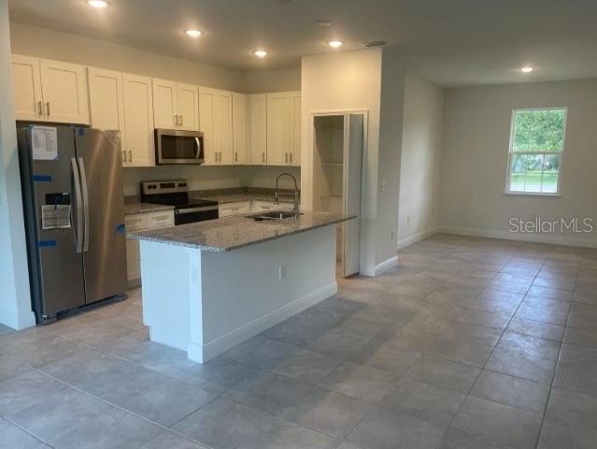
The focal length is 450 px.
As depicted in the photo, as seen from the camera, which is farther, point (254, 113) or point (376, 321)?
point (254, 113)

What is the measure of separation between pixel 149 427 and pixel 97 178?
2464 millimetres

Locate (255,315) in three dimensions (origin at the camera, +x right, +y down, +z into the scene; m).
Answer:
(-0.35, 0.75, 3.68)

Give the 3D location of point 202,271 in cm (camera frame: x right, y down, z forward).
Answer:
(-66, 33, 309)

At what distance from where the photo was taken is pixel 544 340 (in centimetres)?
365

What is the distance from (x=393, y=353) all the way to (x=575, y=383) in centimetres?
118

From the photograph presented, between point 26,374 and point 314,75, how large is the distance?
13.9ft

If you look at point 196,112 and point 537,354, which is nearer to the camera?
point 537,354

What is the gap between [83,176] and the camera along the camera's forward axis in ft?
12.9

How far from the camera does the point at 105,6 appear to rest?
359 cm

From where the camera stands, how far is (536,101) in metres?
7.35

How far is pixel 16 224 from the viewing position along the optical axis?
3.65 metres

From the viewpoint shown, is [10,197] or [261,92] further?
[261,92]

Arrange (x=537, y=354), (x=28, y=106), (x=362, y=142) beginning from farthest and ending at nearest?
(x=362, y=142) → (x=28, y=106) → (x=537, y=354)

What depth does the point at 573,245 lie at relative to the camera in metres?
7.42

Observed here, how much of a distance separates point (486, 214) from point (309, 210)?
4413mm

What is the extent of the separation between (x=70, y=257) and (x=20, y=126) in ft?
4.29

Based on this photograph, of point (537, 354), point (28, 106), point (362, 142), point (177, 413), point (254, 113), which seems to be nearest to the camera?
point (177, 413)

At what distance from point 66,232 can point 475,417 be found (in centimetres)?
344

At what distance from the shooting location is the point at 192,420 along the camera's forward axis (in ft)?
8.16

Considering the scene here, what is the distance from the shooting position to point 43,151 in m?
3.66

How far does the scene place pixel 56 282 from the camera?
3.86m

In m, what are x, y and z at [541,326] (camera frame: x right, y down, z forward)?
(2.13, 0.90, 3.93)
